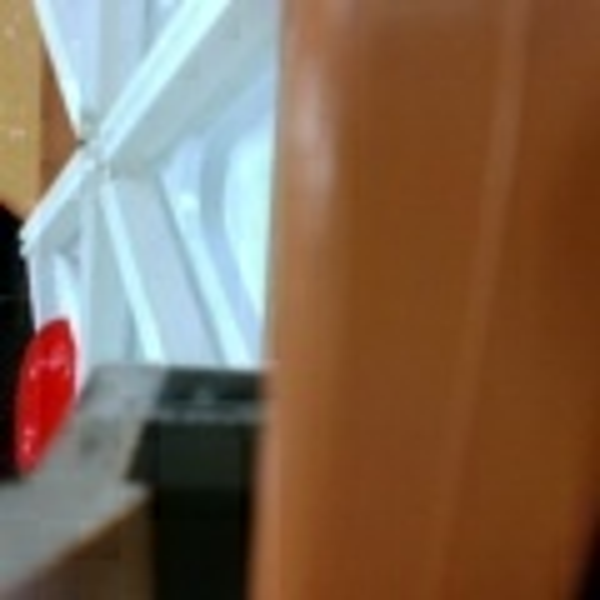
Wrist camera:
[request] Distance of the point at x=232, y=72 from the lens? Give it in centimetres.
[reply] 13.1 centimetres.
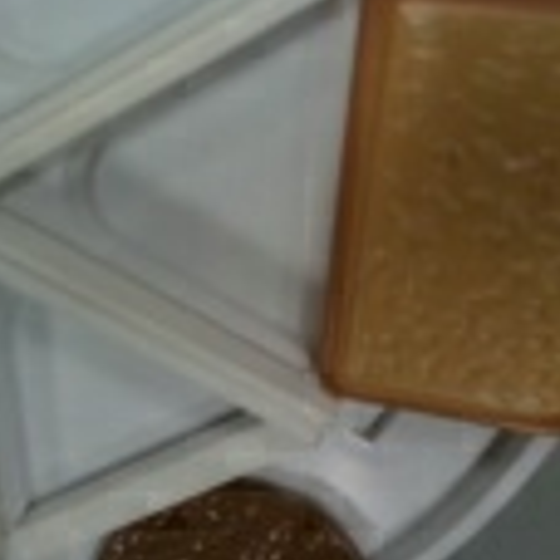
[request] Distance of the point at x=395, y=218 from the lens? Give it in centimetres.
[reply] 13.4 centimetres.
